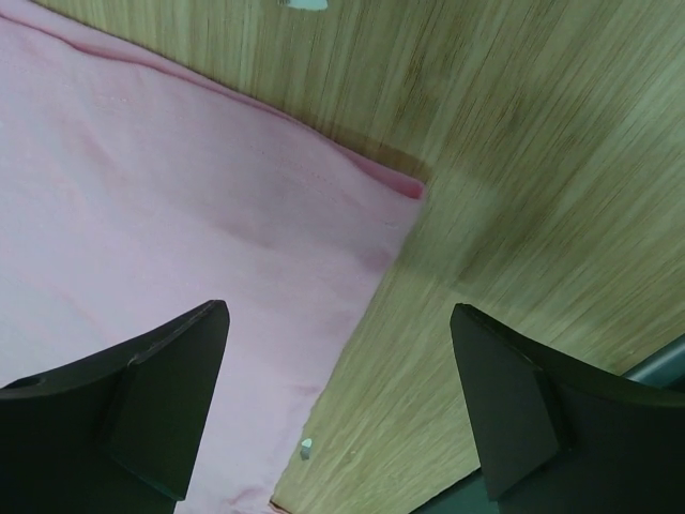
Input: Guess how far the spot at pixel column 145, row 126 is from the lens. Give it in centimeters. Round it. Answer in JSON.
Output: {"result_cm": 16}
Input: How far are the spot at pixel column 247, row 93 and the pink cloth seen at column 161, row 214 from each other? Give it in centimeters. Round it. Answer in JSON.
Output: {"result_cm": 8}
Input: Depth order question: does the spot at pixel column 247, row 93 come after the spot at pixel column 242, row 260 going away from the camera? Answer in JSON.
Output: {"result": false}
Input: Between the spot at pixel column 411, row 114 and the pink cloth seen at column 161, row 214, which is further from where the shot was taken? Answer in JSON.
Output: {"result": "pink cloth seen at column 161, row 214"}
Input: Compute the depth of the spot at pixel column 579, row 321 in camera coordinates. Give it in centimeters. Round it. Answer in JSON.
Output: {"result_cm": 15}
